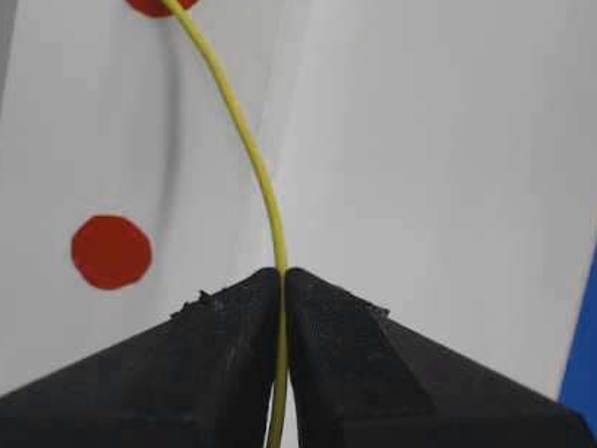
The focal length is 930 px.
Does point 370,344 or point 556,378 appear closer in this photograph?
point 370,344

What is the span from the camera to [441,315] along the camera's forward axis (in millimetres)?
228

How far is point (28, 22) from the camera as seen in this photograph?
194 mm

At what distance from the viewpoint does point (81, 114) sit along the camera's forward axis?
19.6 cm

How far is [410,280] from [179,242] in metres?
0.059

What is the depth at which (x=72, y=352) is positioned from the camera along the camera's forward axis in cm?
20.3

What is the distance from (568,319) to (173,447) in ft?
0.594

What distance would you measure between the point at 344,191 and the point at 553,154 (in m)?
0.052

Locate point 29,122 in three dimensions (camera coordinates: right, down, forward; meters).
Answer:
(-0.057, -0.022, 0.196)

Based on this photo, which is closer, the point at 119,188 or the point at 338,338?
the point at 338,338

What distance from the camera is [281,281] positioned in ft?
0.525

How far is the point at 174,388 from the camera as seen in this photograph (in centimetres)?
8.5

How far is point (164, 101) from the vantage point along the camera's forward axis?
197 millimetres

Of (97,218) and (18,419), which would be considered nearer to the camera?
(18,419)

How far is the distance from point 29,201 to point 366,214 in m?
0.078

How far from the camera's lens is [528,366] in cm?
23.5

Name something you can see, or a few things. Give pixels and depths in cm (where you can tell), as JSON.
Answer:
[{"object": "solder", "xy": [243, 128]}, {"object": "white board", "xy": [448, 133], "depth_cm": 22.1}]

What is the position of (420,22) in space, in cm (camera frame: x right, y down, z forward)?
(2.8, -4.6, 21.6)
